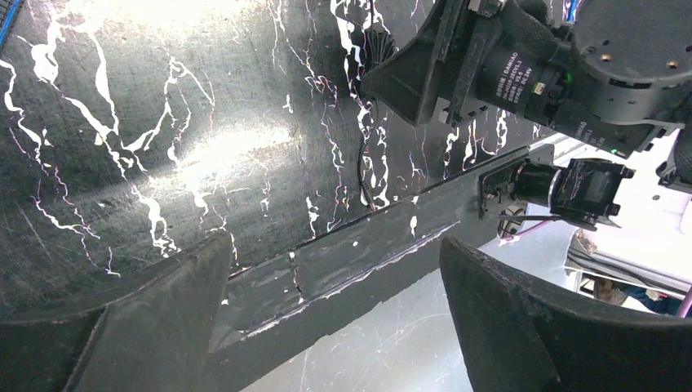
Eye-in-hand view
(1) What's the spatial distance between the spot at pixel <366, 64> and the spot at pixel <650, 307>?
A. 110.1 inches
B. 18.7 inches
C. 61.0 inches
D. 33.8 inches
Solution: C
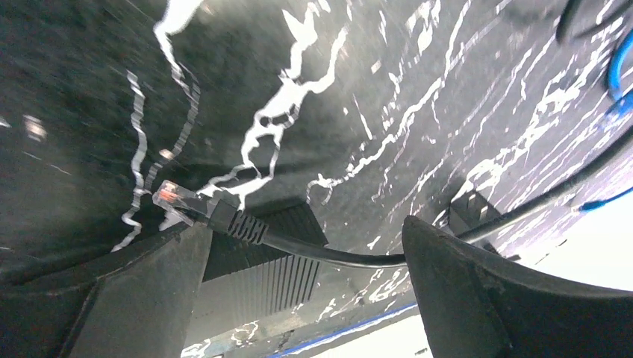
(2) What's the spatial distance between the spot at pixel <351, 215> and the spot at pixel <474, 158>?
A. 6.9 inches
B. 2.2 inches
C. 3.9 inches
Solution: C
